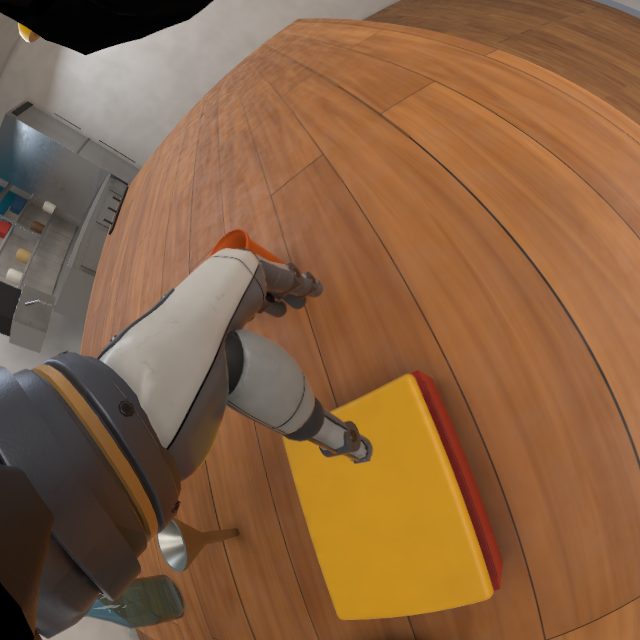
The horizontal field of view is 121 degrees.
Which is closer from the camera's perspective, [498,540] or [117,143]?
[498,540]

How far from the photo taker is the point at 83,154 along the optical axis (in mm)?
2654

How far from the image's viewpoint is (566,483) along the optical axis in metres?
0.172

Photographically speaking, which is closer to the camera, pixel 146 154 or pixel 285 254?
pixel 285 254

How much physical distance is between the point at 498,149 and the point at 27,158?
4.851 metres

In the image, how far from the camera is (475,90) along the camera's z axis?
1.138 feet

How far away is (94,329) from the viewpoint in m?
1.103

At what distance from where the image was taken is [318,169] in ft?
1.606

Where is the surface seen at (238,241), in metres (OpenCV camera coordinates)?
(-0.115, -0.111, 0.406)

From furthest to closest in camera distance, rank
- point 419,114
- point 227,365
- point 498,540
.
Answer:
point 419,114, point 498,540, point 227,365

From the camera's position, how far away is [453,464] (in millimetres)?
195

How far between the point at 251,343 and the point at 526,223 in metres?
0.315

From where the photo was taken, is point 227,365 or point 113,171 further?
point 113,171

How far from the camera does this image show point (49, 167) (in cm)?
247.8

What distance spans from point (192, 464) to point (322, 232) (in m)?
0.397

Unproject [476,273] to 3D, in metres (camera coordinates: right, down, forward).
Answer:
(0.163, -0.048, 0.284)

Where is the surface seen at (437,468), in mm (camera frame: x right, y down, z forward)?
(82, 104, 183)

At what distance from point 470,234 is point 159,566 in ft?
2.640

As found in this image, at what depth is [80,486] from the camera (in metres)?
0.037

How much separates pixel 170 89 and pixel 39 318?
10.467 feet

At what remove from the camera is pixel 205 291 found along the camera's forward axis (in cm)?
10.0

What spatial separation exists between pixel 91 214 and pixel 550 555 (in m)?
3.850

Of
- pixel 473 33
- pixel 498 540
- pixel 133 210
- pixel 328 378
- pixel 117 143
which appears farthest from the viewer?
pixel 117 143
